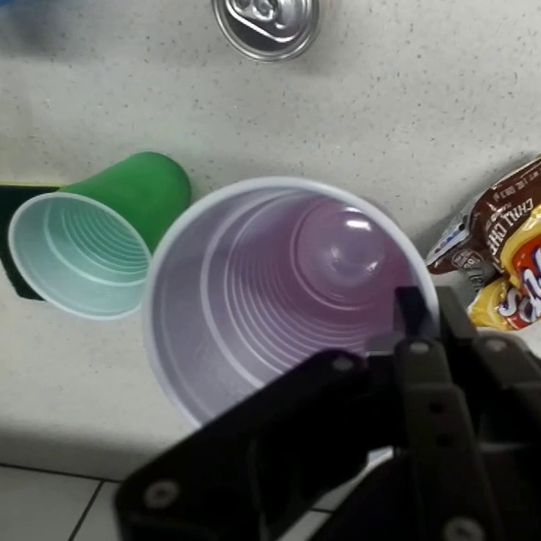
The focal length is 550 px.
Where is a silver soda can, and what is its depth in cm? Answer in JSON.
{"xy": [270, 27], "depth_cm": 27.2}
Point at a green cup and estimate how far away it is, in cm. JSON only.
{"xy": [86, 231], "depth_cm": 37.3}
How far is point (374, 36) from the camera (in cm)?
36.8
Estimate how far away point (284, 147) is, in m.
0.417
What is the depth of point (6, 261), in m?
0.481
